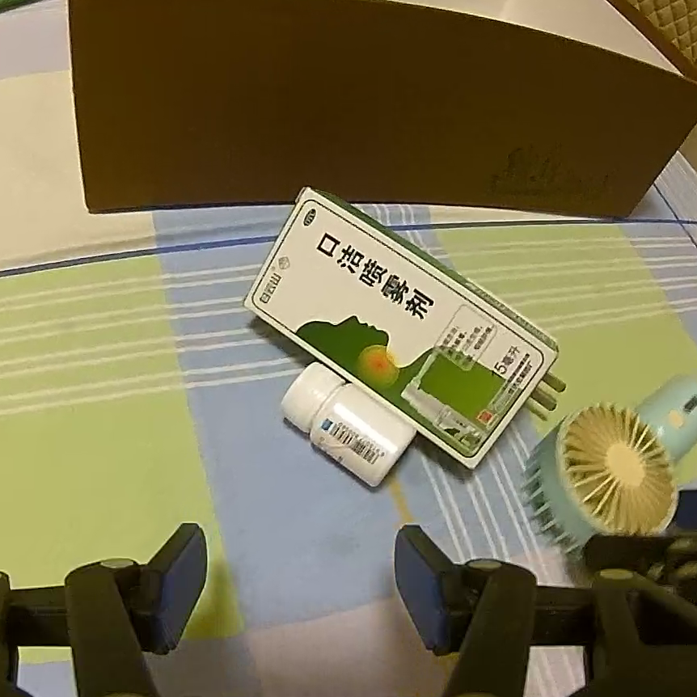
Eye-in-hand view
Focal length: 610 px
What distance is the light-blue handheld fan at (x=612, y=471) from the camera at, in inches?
8 inches.
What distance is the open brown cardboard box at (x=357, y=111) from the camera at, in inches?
10 inches.
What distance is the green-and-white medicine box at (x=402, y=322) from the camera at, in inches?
9 inches.
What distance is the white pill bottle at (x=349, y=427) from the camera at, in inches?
8 inches.
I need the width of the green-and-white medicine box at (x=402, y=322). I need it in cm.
6 centimetres.
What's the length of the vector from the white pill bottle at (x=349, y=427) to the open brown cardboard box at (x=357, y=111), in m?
0.15 metres.
